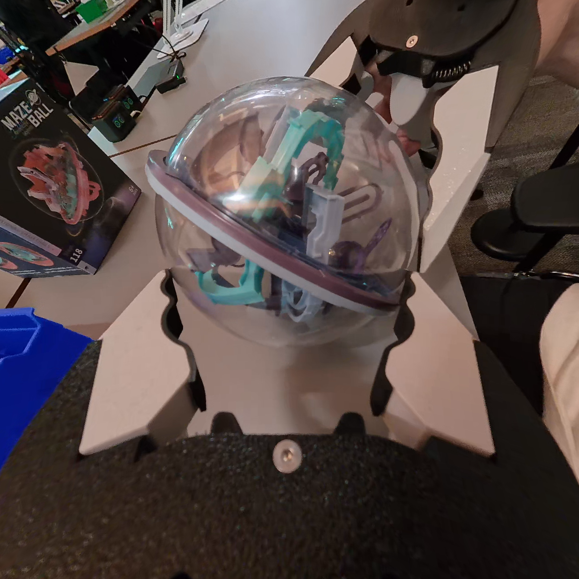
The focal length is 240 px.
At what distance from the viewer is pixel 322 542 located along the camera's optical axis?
0.130 ft

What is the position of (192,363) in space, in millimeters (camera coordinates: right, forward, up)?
(-30, 74, -23)

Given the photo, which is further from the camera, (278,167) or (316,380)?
(316,380)

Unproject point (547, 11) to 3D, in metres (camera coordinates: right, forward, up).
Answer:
(0.149, 0.141, 0.161)

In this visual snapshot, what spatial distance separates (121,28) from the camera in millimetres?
2177

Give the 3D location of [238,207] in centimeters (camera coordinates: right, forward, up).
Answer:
(-1.9, 9.2, 3.1)

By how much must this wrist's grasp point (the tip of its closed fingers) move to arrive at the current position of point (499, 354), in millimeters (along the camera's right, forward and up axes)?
(189, 67, -73)

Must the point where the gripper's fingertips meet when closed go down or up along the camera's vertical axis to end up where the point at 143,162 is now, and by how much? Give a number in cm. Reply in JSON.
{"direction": "up", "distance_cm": 23.2}

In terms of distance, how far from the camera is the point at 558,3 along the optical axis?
0.464 ft

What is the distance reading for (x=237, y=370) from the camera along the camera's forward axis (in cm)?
21.4

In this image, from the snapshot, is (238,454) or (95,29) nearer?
(238,454)

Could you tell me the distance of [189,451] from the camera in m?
0.051

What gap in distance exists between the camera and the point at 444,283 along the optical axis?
0.198 metres

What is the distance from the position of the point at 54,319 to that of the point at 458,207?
45.4 centimetres

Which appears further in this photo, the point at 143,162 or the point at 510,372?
the point at 143,162

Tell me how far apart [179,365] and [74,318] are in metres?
0.341

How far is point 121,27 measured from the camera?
2.174m

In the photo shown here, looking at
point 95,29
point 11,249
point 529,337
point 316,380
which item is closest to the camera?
point 316,380

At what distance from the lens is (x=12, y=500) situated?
0.154 ft

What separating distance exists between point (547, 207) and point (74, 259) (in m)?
0.548

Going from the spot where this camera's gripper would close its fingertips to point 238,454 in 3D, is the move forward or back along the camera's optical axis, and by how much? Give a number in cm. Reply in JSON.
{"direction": "back", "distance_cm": 10.2}

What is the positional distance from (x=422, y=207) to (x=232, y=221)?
205 mm

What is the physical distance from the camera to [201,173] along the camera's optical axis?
0.098 meters

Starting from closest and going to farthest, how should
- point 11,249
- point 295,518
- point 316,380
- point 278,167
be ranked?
point 295,518, point 278,167, point 316,380, point 11,249

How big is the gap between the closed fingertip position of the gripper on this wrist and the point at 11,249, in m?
0.383

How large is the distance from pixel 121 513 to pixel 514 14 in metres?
0.227

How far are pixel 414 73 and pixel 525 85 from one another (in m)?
0.062
